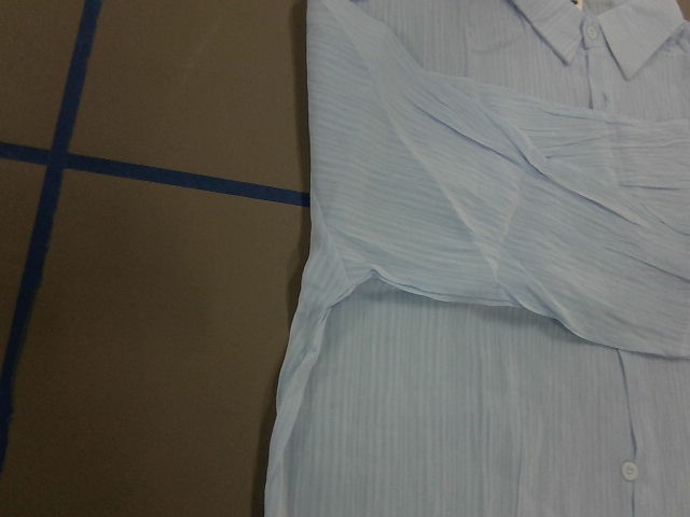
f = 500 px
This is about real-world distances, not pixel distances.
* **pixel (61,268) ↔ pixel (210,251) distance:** 3.2 in.
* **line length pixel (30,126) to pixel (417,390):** 11.2 in.
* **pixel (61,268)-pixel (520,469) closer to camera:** Pixel (61,268).
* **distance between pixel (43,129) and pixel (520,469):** 14.4 in.
